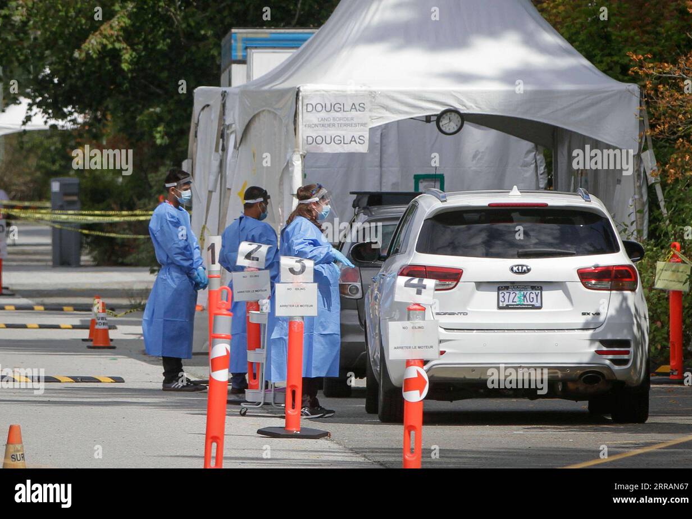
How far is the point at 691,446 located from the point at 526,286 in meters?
1.61

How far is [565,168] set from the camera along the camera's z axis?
19.2m

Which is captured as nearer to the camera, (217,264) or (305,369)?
(305,369)

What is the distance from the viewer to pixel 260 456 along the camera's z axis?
9.61 meters

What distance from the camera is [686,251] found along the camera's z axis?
15.8 metres

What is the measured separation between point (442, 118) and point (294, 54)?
6.05 feet

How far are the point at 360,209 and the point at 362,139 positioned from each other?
0.94m

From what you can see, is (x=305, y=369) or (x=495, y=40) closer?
(x=305, y=369)

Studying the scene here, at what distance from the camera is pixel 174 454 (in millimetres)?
9645

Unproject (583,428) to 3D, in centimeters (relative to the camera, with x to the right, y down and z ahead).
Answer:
(176, 125, 1121)

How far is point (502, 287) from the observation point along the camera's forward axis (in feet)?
35.4

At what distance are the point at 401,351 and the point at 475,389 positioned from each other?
2.76 metres

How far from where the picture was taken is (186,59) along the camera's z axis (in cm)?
2617

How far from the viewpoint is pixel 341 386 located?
1373cm

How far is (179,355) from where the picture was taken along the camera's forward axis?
14061mm

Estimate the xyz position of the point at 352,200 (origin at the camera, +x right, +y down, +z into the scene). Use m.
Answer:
(0.09, -0.83, 21.50)

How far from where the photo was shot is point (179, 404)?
12896 mm

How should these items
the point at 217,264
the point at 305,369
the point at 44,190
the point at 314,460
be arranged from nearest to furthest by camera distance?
the point at 314,460 → the point at 305,369 → the point at 217,264 → the point at 44,190

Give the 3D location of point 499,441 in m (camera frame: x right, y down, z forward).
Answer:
(1.06, 1.26, 10.46)

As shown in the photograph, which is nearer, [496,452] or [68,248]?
[496,452]

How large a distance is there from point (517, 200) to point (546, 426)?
1.75 meters

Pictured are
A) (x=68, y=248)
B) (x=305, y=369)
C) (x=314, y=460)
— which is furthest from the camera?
(x=68, y=248)

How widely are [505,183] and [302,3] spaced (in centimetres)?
575
